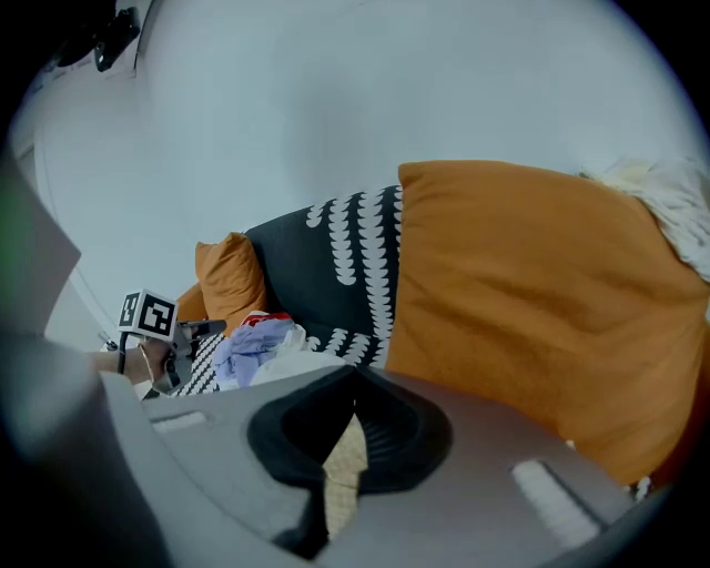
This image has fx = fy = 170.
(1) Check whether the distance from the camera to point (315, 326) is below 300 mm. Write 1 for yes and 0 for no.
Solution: 0
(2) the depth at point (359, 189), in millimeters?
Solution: 306 mm
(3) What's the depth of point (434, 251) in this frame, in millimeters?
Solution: 135 mm
